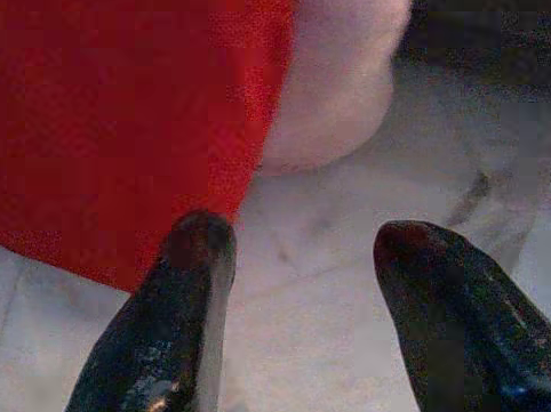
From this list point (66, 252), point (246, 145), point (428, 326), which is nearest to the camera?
point (428, 326)

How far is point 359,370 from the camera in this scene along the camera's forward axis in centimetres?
63.8

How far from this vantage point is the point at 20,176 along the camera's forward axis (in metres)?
0.415

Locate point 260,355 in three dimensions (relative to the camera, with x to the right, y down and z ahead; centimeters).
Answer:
(-2.2, 20.5, 63.1)

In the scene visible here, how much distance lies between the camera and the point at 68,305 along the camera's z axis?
0.608 metres

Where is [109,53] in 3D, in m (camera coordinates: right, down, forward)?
(-0.113, -0.104, 0.305)

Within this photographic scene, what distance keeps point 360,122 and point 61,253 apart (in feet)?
1.275

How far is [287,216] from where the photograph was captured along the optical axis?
66.8 cm

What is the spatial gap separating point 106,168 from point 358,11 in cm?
24.4

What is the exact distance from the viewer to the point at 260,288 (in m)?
0.648

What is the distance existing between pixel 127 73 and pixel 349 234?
43.6cm

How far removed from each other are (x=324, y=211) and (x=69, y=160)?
38.5 centimetres

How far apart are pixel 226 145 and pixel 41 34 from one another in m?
0.163

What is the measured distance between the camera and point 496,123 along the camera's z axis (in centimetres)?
77.7

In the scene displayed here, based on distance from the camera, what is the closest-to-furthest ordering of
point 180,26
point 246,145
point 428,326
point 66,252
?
point 428,326 < point 180,26 < point 246,145 < point 66,252

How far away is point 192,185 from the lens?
417mm

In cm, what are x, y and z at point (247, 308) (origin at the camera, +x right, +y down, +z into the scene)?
(-4.0, 14.3, 64.1)

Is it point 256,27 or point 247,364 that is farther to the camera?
point 247,364

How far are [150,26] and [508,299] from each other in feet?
0.923

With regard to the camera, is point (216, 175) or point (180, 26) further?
point (216, 175)

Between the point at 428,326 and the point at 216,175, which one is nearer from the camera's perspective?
the point at 428,326

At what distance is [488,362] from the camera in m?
0.063

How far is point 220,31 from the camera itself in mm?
299
